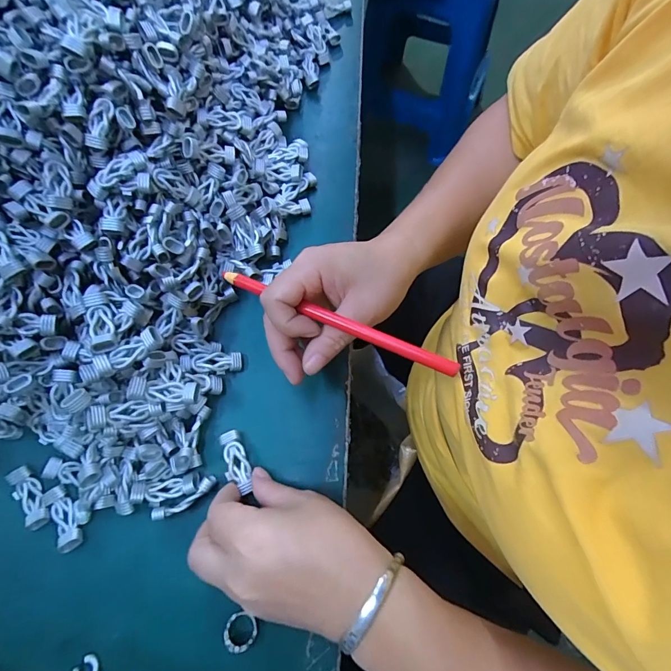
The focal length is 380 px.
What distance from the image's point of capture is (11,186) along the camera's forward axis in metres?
0.276

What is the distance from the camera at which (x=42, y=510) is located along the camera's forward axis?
0.278m

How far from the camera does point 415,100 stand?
42.23 inches

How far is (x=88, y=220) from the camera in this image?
30.4 centimetres

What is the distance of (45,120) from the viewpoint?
27.6 centimetres

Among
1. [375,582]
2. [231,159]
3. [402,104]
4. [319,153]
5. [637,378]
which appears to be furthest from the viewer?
[402,104]

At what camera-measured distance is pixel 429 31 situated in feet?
3.827

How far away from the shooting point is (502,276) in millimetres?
213

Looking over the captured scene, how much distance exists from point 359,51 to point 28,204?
36.3cm

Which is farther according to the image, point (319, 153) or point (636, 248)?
point (319, 153)

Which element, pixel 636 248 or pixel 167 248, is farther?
pixel 167 248

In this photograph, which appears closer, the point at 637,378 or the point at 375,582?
the point at 637,378

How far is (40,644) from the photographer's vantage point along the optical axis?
259 mm

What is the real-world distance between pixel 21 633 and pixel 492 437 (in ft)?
1.065

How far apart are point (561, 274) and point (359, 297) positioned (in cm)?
11.4

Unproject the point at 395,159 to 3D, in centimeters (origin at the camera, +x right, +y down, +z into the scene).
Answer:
(19.8, -58.3, 123.1)

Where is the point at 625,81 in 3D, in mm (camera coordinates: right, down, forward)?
(125, -109, 156)

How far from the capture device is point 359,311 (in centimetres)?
24.4

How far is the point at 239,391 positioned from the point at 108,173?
0.624ft

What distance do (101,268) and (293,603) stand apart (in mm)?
259

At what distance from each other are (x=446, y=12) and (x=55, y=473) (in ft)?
3.771

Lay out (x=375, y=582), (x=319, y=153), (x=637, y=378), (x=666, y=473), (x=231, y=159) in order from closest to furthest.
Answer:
(x=666, y=473), (x=637, y=378), (x=375, y=582), (x=231, y=159), (x=319, y=153)

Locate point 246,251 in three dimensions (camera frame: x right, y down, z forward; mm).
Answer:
(-76, -73, 326)
